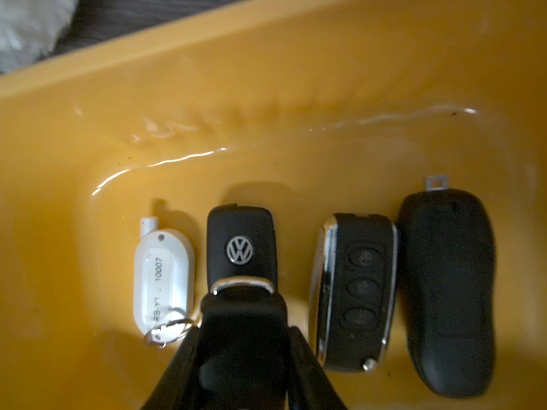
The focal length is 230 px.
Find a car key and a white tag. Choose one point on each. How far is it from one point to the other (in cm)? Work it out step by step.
Car key: pixel (240, 244), depth ≈ 9.8 cm
White tag: pixel (163, 276), depth ≈ 11.0 cm
Gap in the image plane ≈ 4.1 cm
Depth gap = 11.0 - 9.8 = 1.2 cm
Straight-line distance = √(gap in the image plane² + depth gap²) = √(4.1² + 1.2²) = 4.3 cm
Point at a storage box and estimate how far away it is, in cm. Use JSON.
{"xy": [252, 89], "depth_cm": 8.0}
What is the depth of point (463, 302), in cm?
8.7
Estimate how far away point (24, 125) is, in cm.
7.5
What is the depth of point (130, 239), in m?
0.12
